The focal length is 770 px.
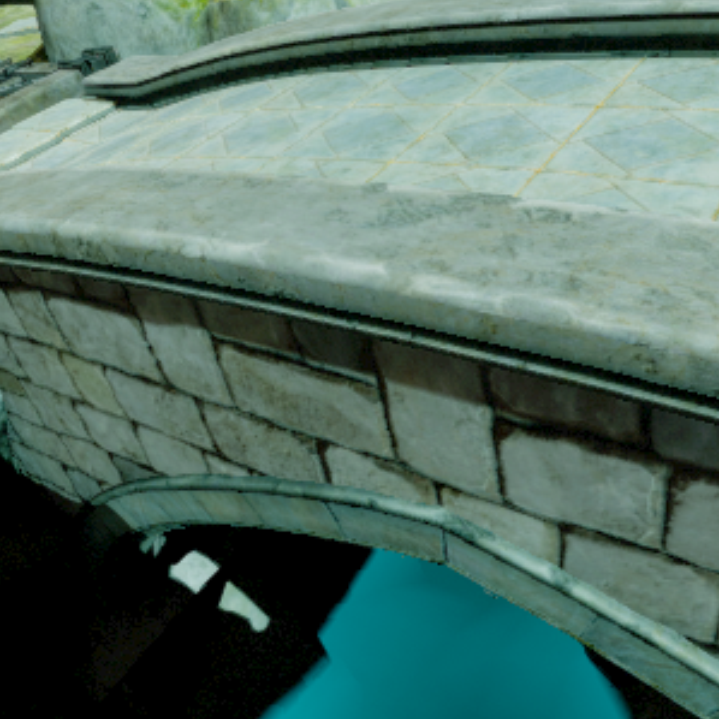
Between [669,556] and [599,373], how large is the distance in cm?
98

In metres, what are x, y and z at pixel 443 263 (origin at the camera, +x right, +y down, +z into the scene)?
(0.30, -0.34, 2.77)

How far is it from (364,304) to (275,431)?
1.50 meters

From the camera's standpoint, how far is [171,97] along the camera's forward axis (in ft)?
25.1

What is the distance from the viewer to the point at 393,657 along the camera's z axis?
11970mm

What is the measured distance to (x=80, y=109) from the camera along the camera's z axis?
816 centimetres

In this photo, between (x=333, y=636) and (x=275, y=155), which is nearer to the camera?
(x=275, y=155)

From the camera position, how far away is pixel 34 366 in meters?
5.57

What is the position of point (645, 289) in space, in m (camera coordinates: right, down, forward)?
(0.90, -0.22, 2.43)

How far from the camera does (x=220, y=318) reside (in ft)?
12.5

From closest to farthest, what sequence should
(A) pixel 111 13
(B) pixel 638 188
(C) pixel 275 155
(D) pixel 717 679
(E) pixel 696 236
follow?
1. (E) pixel 696 236
2. (D) pixel 717 679
3. (B) pixel 638 188
4. (C) pixel 275 155
5. (A) pixel 111 13

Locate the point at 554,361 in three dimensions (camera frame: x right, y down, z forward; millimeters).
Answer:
(666, 9, 2634)

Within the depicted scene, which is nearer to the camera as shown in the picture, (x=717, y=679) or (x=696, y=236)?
(x=696, y=236)

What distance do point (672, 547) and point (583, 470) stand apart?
0.45 meters

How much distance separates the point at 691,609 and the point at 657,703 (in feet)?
23.4

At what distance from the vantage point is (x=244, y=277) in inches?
126

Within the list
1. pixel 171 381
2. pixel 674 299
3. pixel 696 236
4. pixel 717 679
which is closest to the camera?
pixel 674 299

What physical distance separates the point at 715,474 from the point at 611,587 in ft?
3.00

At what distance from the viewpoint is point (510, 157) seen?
416 centimetres

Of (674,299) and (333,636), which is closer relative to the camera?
(674,299)

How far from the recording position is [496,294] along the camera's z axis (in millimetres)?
2557

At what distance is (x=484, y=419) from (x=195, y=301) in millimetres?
1592

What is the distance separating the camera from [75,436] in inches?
235
